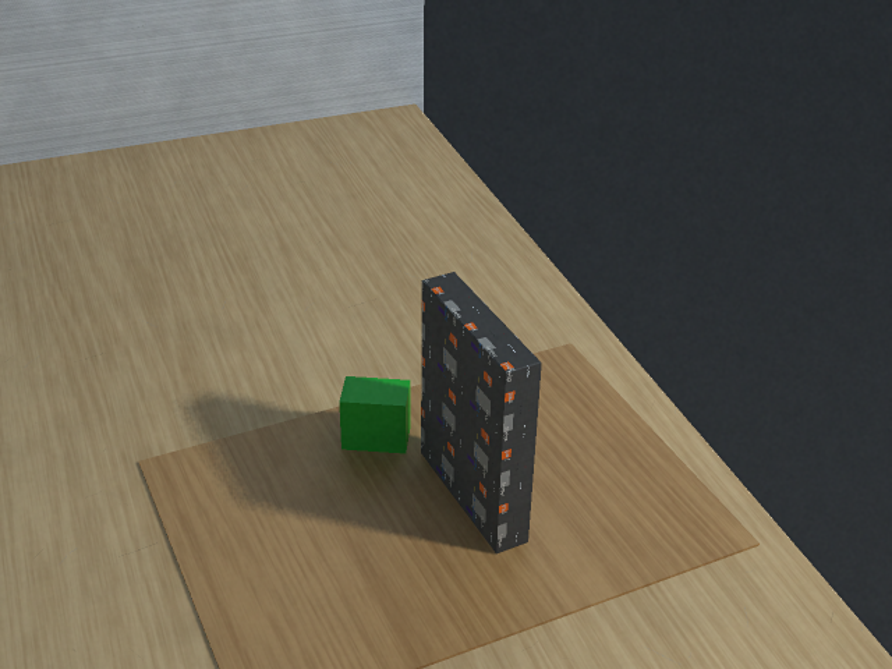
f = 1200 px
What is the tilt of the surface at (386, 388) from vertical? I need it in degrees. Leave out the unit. 90
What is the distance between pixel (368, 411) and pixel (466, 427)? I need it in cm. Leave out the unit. 11
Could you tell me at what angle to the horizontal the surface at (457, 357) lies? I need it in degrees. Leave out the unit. 90
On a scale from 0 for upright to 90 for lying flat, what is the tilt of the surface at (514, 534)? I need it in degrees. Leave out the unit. 0
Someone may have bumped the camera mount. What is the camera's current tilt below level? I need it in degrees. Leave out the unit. 35
